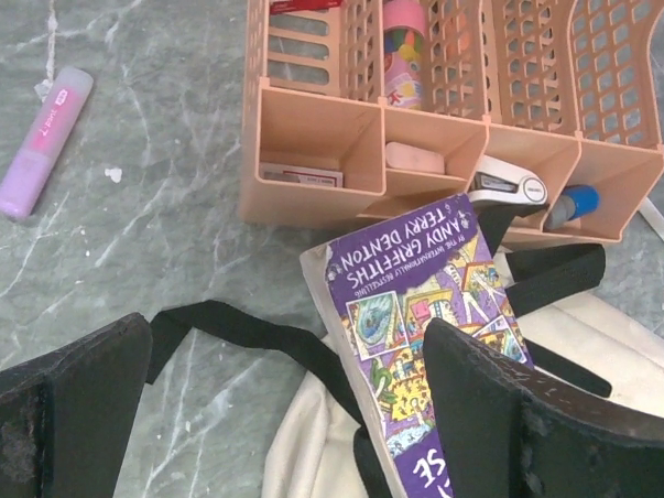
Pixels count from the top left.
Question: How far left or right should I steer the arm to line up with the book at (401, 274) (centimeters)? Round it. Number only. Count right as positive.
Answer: 7

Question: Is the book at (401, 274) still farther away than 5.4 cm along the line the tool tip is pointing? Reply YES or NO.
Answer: YES

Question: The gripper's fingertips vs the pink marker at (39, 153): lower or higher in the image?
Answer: lower

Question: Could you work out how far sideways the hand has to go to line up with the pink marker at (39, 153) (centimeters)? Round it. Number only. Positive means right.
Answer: -18

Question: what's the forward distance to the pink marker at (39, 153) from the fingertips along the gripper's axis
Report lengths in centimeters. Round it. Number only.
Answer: 18

